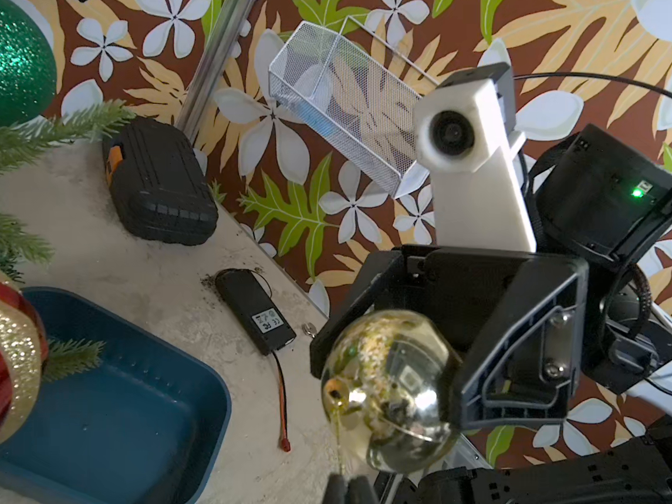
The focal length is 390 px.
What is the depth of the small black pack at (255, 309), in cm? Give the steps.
Real size ≈ 15.2 cm
Edge pixels: (226, 269), (283, 347)
Size in the image = √((283 - 226)² + (347 - 269)²) = 97 px
Distance from the camera = focal length · real size / size in the image = 390 · 15.2 / 97 = 61.1 cm
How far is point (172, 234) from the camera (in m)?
0.628
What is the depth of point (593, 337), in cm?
25.6
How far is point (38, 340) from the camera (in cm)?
14.2
